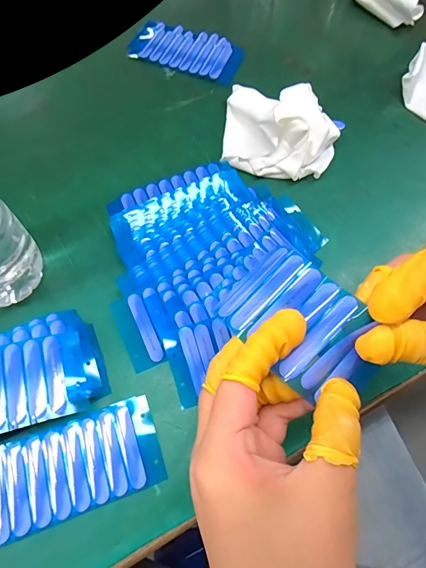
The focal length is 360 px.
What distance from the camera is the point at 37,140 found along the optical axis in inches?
13.69

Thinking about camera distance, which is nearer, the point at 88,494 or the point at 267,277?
the point at 267,277

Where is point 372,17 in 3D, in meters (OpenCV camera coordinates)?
(0.197, -0.329, 0.444)

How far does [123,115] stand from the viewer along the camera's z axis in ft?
1.19

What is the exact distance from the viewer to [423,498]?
36.7 cm

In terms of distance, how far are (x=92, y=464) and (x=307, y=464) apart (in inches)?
5.88

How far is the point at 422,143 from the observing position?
356 mm

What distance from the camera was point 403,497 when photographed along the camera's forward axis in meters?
0.35

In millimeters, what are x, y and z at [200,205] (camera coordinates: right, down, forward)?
(-11, -64, 294)

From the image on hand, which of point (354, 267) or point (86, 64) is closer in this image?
point (354, 267)

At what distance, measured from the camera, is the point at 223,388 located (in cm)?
15.9

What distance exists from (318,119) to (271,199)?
8.8 cm

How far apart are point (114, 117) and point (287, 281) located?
27.8 centimetres

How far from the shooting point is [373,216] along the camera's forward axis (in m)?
0.32

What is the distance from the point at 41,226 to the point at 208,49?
0.27 meters

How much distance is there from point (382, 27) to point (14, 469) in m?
0.58

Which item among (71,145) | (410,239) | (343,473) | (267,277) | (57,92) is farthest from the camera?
(57,92)

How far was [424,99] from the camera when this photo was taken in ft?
1.22

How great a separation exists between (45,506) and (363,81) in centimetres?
47.9

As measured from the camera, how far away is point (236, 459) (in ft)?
0.46

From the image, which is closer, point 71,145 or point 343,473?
point 343,473

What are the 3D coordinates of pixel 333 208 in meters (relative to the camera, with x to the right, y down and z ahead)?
(0.107, -0.068, 0.321)

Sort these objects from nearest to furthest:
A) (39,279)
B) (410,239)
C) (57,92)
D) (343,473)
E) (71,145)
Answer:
(343,473) → (39,279) → (410,239) → (71,145) → (57,92)
